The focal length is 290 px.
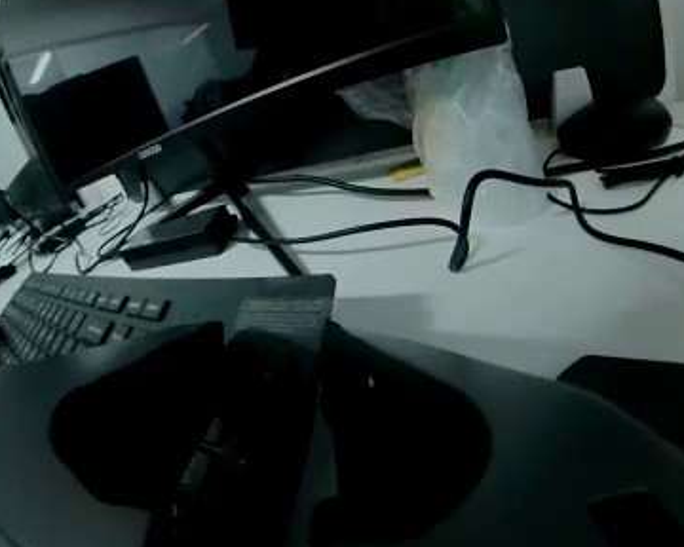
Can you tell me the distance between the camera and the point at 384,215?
0.22 metres

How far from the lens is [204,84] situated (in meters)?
0.17

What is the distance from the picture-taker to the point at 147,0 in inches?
4.77

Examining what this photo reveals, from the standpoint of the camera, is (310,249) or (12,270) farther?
(12,270)

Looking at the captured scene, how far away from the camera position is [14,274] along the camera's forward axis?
1.352 feet

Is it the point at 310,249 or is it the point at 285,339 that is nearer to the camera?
the point at 285,339

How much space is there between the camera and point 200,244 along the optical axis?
242 mm

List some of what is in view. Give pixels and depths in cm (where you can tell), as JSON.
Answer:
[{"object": "keyboard", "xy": [82, 314]}, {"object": "plastic bag", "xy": [462, 124], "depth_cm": 16.2}]

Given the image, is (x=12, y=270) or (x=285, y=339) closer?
(x=285, y=339)

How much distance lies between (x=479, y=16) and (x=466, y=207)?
0.10 meters

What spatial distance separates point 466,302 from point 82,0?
0.40m

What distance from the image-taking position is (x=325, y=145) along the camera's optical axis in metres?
0.30

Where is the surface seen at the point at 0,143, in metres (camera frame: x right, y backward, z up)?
(-2.205, -0.908, 0.688)

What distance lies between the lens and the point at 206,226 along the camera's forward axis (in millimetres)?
237

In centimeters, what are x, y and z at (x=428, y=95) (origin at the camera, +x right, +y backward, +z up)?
(6.3, -16.8, 11.1)

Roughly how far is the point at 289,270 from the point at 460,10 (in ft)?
0.61

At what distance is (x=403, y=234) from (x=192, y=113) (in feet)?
0.64

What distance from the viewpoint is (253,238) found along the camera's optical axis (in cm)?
25.1
